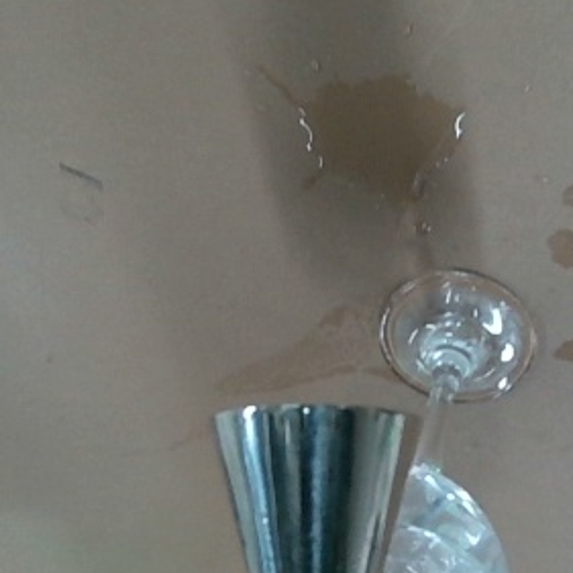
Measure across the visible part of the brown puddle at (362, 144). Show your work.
Actual span ≈ 3.9 cm
Edge pixels: (361, 185), (364, 83)
Span in the image = √((364 − 361)² + (185 − 83)²) = 102 px
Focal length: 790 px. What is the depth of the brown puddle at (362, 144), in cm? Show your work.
Depth = focal length × actual span / span in the image = 790 × 3.9 / 102 = 30.2 cm
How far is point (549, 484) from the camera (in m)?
0.394
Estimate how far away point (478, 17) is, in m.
0.263
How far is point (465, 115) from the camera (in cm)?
28.5
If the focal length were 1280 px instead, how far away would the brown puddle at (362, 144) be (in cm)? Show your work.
Depth = focal length × actual span / span in the image = 1280 × 3.9 / 102 = 48.9 cm
